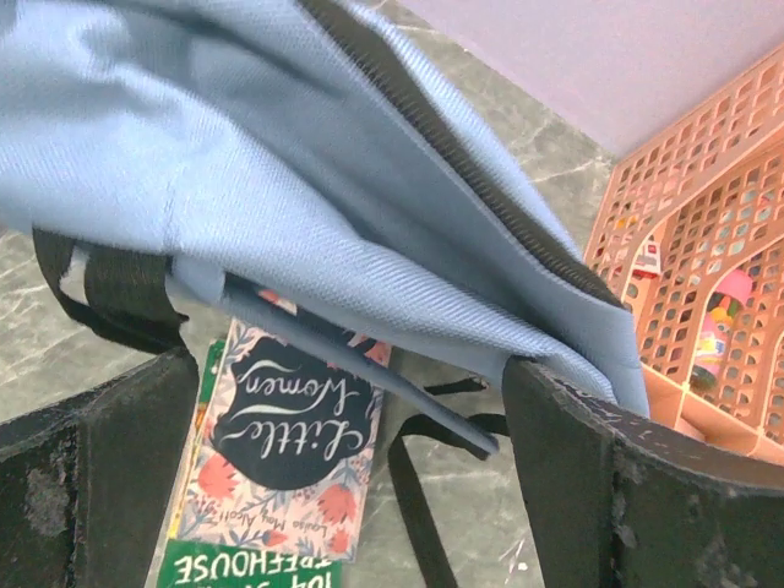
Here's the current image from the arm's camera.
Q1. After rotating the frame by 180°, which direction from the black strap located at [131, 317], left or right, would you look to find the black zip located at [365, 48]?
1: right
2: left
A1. 2

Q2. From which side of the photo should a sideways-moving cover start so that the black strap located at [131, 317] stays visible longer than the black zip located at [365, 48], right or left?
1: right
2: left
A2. 1

